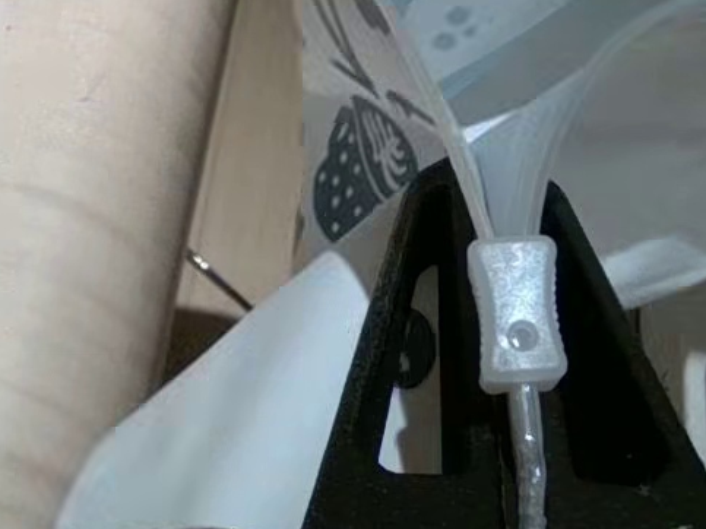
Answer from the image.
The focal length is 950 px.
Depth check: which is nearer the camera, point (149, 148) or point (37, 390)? point (37, 390)
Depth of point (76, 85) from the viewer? around 28.5 cm
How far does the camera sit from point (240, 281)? around 110.6 cm
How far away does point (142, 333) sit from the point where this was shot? around 27.4 cm
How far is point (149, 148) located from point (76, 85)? around 2.8 cm
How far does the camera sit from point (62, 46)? around 29.0 cm
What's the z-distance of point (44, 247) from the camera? around 26.2 cm
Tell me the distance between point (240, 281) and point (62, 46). around 82.2 cm
